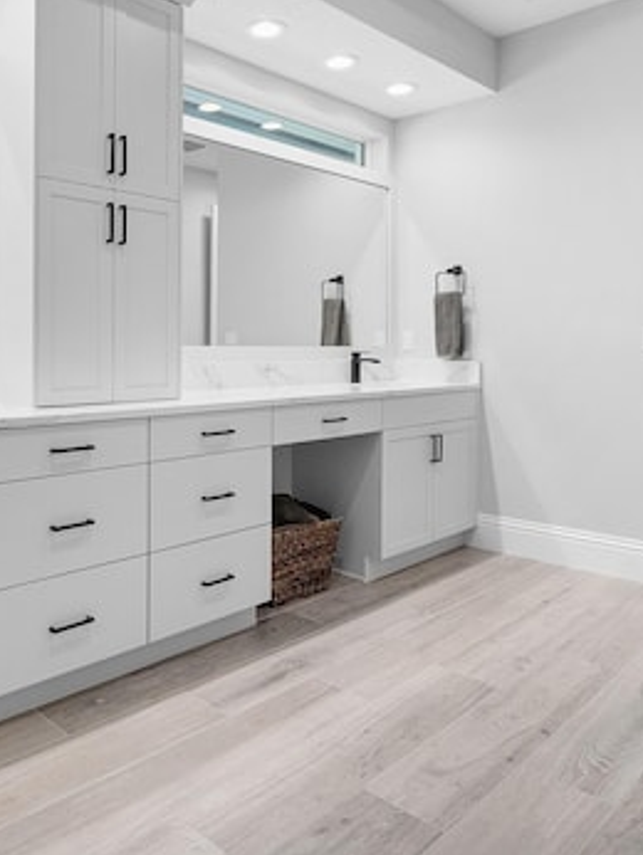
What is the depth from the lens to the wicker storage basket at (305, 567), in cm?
313.9
